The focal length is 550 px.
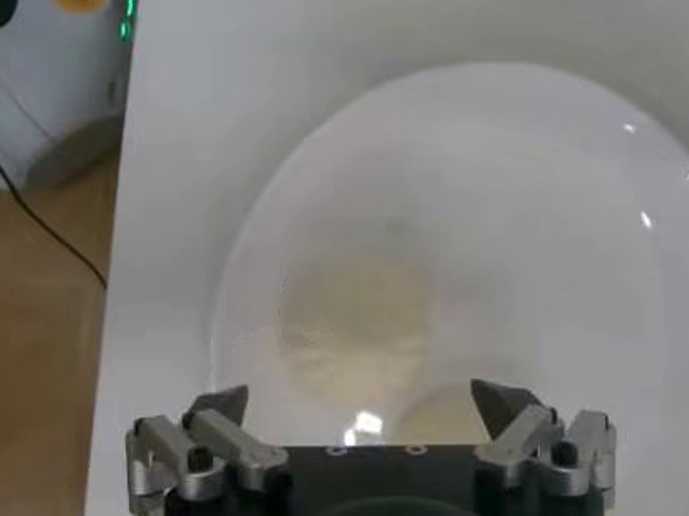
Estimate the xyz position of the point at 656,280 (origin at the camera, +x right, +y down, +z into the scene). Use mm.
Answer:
(185, 13, 328)

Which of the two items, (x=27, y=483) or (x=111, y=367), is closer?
(x=111, y=367)

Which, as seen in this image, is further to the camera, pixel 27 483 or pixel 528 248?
pixel 27 483

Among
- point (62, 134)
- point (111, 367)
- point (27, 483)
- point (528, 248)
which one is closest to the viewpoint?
point (111, 367)

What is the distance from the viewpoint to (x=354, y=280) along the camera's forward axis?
302 mm

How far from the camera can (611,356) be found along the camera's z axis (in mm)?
330

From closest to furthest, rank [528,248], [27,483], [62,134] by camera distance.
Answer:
[528,248] < [62,134] < [27,483]

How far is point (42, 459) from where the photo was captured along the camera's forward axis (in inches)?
39.50

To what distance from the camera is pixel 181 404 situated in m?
0.296

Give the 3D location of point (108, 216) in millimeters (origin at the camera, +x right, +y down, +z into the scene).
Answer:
(-438, -76, 1016)

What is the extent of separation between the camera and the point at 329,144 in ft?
0.922

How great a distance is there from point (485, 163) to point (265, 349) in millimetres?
157

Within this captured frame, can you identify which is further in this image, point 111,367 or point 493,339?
point 493,339

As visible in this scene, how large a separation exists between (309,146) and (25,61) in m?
0.662

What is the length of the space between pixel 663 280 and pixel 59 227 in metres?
0.983

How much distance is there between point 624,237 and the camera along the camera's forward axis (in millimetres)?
325

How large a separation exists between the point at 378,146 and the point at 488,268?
9.5 centimetres

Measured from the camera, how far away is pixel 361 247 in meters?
0.301

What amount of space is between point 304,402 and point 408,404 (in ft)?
0.196

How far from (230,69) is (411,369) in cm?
19.2

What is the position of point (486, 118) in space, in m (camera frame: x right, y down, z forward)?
(0.077, -0.075, 0.300)

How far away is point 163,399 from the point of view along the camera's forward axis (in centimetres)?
29.5

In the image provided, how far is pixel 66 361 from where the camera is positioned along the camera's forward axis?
3.306 ft
